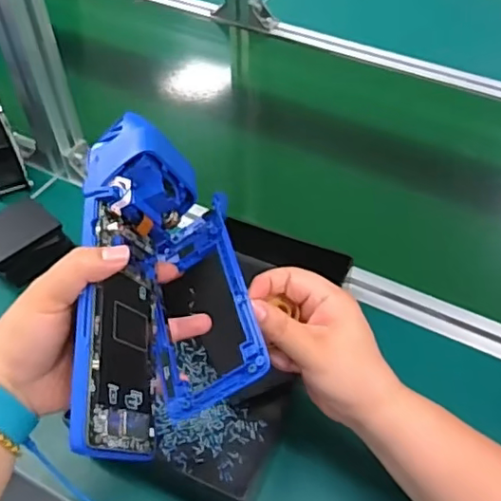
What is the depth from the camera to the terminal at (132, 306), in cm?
40.0
